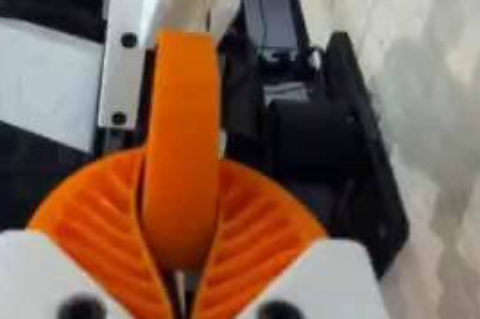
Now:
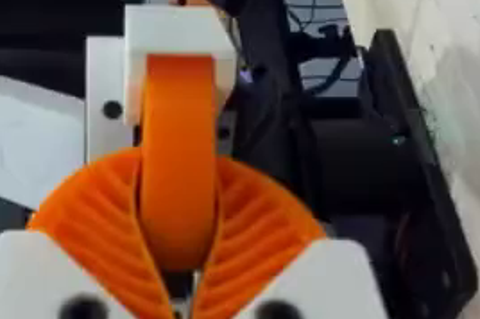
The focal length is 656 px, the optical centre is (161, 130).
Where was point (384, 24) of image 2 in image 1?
[340, 27]
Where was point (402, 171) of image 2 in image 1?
[351, 144]
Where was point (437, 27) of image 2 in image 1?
[387, 25]
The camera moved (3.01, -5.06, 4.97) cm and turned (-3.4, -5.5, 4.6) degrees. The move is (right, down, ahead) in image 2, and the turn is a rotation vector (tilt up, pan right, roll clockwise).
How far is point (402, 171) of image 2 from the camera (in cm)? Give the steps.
In image 1: (351, 144)
Lens distortion: small
Corrected for the turn = (351, 144) rotated by (3.4, 5.5, -4.6) degrees = (421, 86)
Shift in y = 86 - 171 = -85 px
Pixels from centre = 86 - 130 = -44 px
Depth = (focal length * move down - pixels from centre * move ahead) / shift = (656 * (-5.06) - (-44) * 4.97) / (-85) = (-3319.36 - (-218.68)) / (-85) = -3100.68 / (-85) = 36.5 cm
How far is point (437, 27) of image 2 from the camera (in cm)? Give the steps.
In image 1: (387, 25)
Lens distortion: small
Corrected for the turn = (387, 25) rotated by (3.4, 5.5, -4.6) degrees = (452, -42)
Shift in y = -42 - 27 = -69 px
Pixels from centre = -42 - 130 = -172 px
Depth = (focal length * move down - pixels from centre * move ahead) / shift = (656 * (-5.06) - (-172) * 4.97) / (-69) = (-3319.36 - (-854.84)) / (-69) = -2464.52 / (-69) = 35.7 cm
